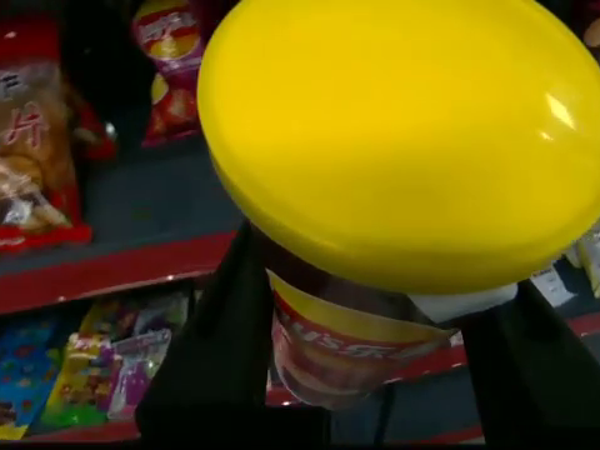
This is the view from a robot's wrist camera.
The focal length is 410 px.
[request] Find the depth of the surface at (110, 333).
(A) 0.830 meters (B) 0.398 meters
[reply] (A)
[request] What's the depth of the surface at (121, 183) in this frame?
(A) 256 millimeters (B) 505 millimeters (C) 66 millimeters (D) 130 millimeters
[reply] (B)
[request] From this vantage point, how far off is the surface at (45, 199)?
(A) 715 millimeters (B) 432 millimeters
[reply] (B)
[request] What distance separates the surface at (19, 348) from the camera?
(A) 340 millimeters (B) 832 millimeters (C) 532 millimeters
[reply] (B)
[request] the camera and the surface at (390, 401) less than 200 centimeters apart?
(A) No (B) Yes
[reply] (B)
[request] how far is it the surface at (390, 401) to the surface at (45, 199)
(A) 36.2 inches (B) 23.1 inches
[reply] (A)
